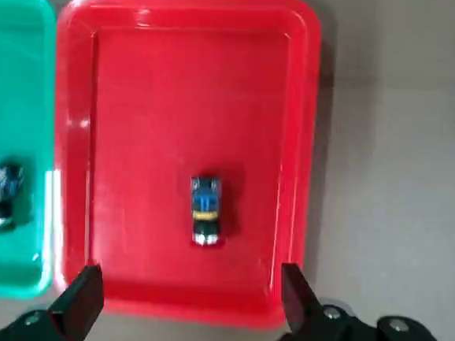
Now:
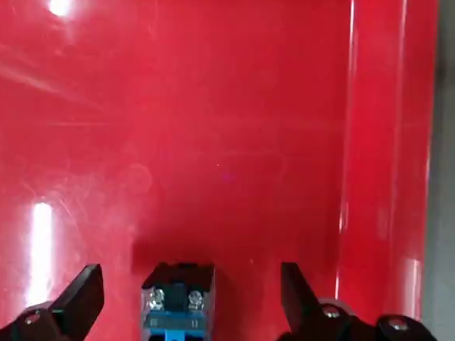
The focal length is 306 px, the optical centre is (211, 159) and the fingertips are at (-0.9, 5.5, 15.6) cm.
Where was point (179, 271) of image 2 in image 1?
[204, 174]
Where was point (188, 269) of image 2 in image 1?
[209, 173]
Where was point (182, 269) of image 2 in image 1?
[206, 174]
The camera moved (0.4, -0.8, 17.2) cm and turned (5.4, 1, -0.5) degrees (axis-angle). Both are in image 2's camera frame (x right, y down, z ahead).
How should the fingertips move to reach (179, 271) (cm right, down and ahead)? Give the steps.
Same point in image 1: (204, 174)
Lens distortion: small
Corrected for the turn = (204, 174) rotated by (-5.4, -1, 0.5) degrees = (198, 203)
Parallax in y = 203 − 271 = -68 px
Pixels from centre = 203 − 159 = 44 px
Depth = (focal length × move down − pixels from centre × move ahead) ÷ parallax = (306 × (-0.8) − 44 × 17.2) ÷ (-68) = (-244.8 − 756.8) ÷ (-68) = -1001.6 ÷ (-68) = 14.7 cm
Right of the camera = (x − centre x) × depth ÷ focal length = (179 − 211) × 14.7 ÷ 306 = -1.5 cm
Down from the camera = (y − centre y) × depth ÷ focal length = (271 − 159) × 14.7 ÷ 306 = 5.4 cm
Offset = (right, down, depth) − fingertips = (-1.5, 5.4, 14.7) − (-0.9, 5.5, 15.6) = (-0.6, -0.1, -0.9) cm
If I closed now, would that point be between the fingertips? yes
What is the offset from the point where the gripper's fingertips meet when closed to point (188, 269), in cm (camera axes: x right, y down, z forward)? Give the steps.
Same point in image 1: (209, 173)
Lens distortion: small
Corrected for the turn = (209, 173) rotated by (-5.4, -1, 0.5) degrees = (203, 202)
Parallax in y = 202 − 269 = -67 px
Pixels from centre = 202 − 159 = 43 px
Depth = (focal length × move down − pixels from centre × move ahead) ÷ parallax = (306 × (-0.8) − 43 × 17.2) ÷ (-67) = (-244.8 − 739.6) ÷ (-67) = -984.4 ÷ (-67) = 14.7 cm
Right of the camera = (x − centre x) × depth ÷ focal length = (188 − 211) × 14.7 ÷ 306 = -1.1 cm
Down from the camera = (y − centre y) × depth ÷ focal length = (269 − 159) × 14.7 ÷ 306 = 5.3 cm
Offset = (right, down, depth) − fingertips = (-1.1, 5.3, 14.7) − (-0.9, 5.5, 15.6) = (-0.2, -0.2, -0.9) cm
If I closed now, would that point be between the fingertips? yes
